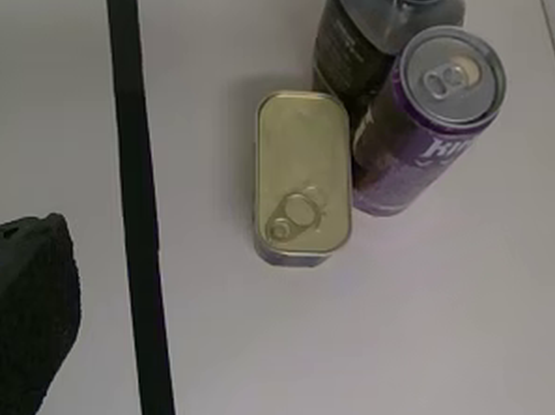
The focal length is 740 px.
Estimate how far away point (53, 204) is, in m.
0.439
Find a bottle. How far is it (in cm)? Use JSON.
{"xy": [389, 12], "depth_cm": 38.0}
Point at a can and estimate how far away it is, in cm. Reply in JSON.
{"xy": [426, 124], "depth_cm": 35.0}
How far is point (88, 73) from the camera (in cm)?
46.9
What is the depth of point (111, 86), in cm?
47.0
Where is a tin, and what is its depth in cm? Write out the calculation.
Location: (301, 161)
Edge pixels: (301, 92), (301, 257)
Size in pixels = 257 - 92 = 165 px
Actual size ≈ 10.0 cm
Depth = focal length · actual size / size in pixels = 740 · 10.0 / 165 = 44.8 cm
